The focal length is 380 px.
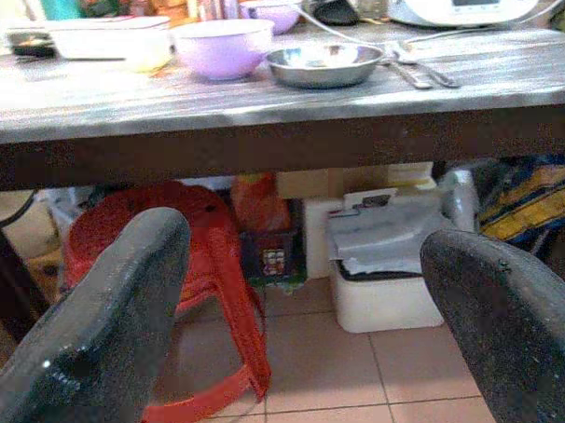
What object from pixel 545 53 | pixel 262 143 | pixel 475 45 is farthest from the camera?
pixel 475 45

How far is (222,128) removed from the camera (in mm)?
424

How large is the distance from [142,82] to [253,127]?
0.232 m

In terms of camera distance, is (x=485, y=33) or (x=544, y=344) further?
(x=485, y=33)

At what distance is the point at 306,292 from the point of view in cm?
117.9

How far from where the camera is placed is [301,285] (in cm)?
120.3

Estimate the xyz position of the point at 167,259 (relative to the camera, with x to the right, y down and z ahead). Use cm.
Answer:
(-2.5, 1.1, 8.3)

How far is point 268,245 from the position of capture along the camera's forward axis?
113.7 centimetres

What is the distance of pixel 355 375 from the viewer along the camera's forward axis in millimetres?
935

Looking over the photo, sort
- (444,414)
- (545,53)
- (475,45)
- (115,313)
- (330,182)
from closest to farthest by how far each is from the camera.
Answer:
(115,313) → (545,53) → (475,45) → (444,414) → (330,182)

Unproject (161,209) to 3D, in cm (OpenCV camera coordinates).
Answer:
(-3.1, -0.1, 9.6)

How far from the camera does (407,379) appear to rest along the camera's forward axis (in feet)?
3.009

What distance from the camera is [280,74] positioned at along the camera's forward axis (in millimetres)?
472

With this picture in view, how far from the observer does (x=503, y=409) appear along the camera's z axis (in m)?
0.071

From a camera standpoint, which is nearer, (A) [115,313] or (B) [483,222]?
(A) [115,313]

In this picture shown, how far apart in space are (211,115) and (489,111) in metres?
0.325

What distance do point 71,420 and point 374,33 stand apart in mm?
883

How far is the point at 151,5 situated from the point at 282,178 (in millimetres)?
520

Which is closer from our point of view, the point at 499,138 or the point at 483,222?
the point at 499,138

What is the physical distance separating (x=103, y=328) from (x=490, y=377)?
0.073 meters

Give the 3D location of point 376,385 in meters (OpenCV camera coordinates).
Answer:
(0.228, 0.422, 0.911)

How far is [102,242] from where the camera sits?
2.196 ft

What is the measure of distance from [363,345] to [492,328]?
100.3 cm
